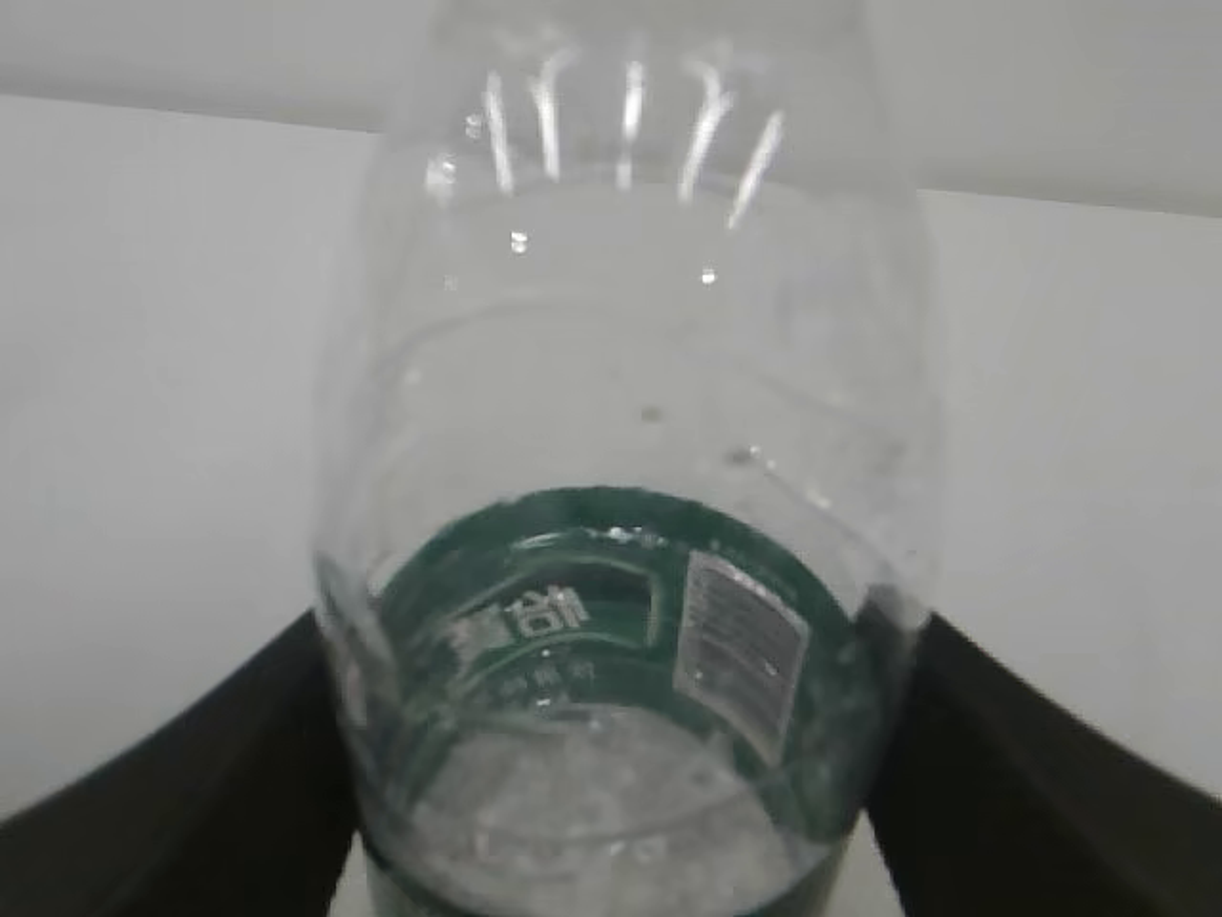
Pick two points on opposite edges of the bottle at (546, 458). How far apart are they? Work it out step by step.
True size ~ 17.2 cm
Endpoints: (319, 458), (940, 458)
Apparent size = 940 - 319 = 621 px
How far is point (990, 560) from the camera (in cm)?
23.3
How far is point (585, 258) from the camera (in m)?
0.339
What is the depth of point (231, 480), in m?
0.247
